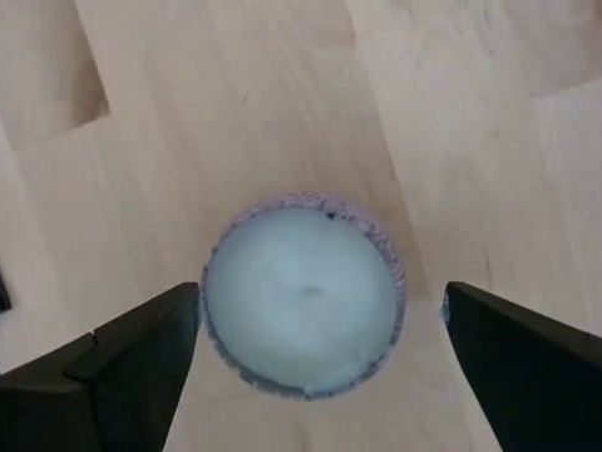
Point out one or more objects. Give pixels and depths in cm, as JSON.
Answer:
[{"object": "candle tin", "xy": [304, 295], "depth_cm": 11.9}]

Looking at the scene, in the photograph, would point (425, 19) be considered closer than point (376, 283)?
No

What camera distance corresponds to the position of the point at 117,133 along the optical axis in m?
0.154

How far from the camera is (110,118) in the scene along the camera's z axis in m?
0.153

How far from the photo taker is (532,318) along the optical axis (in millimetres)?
84

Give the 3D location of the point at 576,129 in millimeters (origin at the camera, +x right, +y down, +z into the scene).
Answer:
(89, -31, 134)

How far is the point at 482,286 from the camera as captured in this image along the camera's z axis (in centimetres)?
14.4

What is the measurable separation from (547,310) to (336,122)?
0.097m

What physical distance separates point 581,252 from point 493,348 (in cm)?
7.6

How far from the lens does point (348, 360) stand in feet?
0.388

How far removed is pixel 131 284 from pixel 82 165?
0.052 m

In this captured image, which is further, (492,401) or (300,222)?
(300,222)

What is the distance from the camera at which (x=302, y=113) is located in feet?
0.474

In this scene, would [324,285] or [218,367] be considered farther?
[218,367]

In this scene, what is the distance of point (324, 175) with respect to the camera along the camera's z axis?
14.6 cm

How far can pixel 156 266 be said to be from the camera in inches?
6.25

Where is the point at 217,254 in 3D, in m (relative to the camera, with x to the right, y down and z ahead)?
(-0.025, 0.008, 0.120)

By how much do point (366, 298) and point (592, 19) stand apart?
0.112 metres
